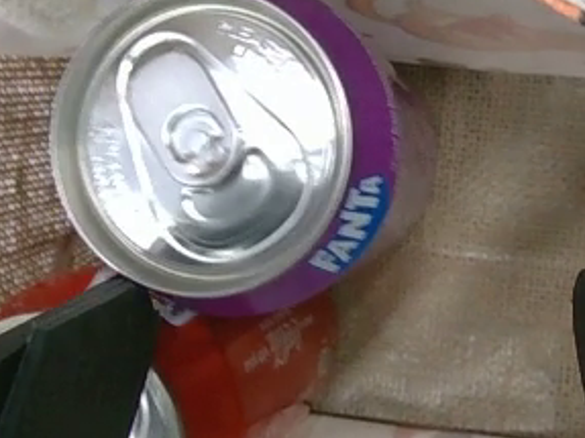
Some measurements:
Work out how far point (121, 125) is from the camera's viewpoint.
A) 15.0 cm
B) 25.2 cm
A
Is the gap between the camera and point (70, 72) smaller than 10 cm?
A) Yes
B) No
B
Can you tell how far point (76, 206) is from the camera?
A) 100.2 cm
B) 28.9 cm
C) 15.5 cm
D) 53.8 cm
C
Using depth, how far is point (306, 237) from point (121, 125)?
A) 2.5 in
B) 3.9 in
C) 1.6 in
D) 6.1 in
C
